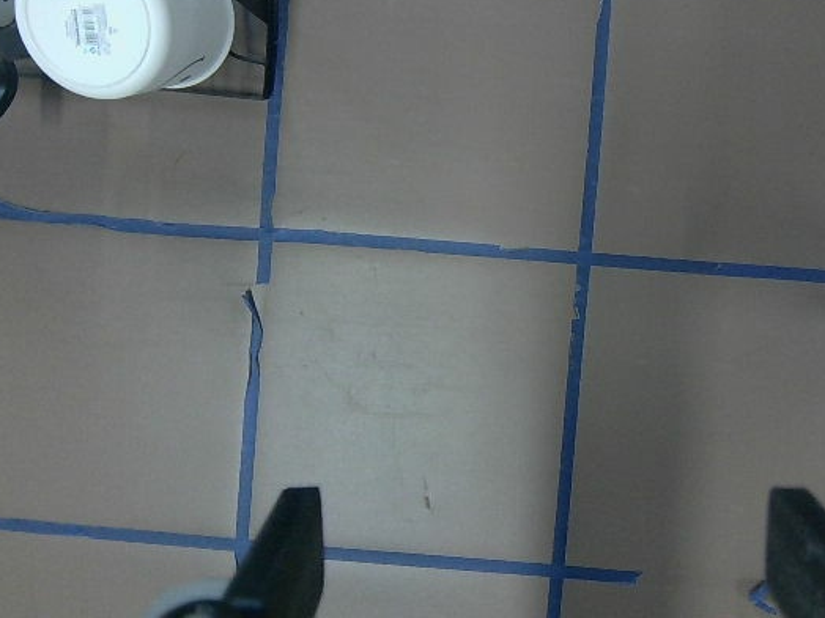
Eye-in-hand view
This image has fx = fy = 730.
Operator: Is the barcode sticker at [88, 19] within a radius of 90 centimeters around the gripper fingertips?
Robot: Yes.
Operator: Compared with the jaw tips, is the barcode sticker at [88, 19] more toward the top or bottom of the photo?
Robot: Top.
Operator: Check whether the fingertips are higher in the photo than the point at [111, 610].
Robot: Yes.
